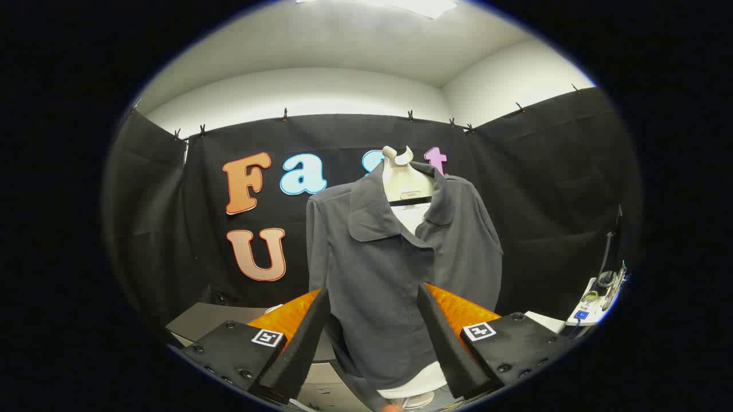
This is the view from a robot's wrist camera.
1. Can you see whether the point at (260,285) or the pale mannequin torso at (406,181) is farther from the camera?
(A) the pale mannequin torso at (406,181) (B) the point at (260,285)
B
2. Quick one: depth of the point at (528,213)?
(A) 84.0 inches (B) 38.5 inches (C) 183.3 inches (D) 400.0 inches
B
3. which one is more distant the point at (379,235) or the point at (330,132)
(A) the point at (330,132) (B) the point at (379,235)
A
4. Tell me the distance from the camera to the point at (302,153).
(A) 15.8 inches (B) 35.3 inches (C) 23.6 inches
B
